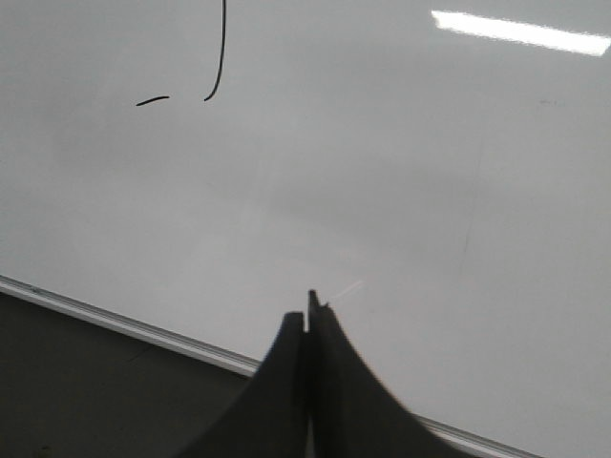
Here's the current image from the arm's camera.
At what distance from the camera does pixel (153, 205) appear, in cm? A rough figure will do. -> 38 cm
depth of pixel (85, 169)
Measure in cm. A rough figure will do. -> 39 cm
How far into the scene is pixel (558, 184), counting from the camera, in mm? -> 286 mm
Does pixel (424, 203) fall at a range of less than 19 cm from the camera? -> no
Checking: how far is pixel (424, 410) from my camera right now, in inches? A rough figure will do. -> 14 in
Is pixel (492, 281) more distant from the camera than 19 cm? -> yes
